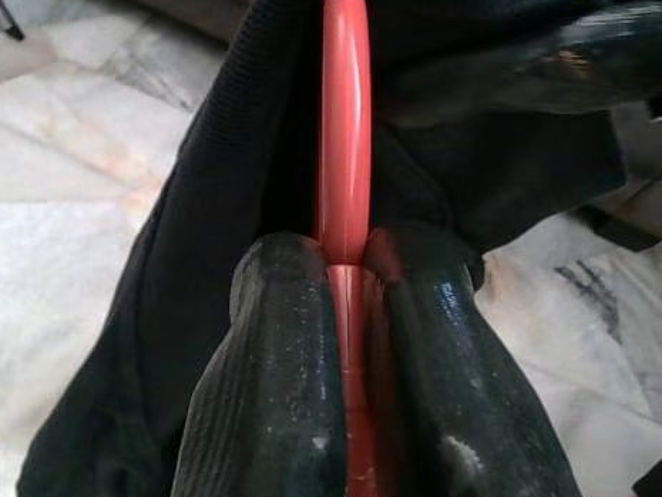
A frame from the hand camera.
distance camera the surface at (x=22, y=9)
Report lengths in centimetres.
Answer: 111.9 centimetres
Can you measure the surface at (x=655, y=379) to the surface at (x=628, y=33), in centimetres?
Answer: 124.0 centimetres
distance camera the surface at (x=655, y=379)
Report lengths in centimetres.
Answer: 117.0 centimetres
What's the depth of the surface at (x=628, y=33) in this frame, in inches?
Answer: 4.5 inches
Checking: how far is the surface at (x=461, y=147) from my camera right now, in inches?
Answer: 6.0 inches
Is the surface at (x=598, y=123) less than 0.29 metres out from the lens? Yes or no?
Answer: yes
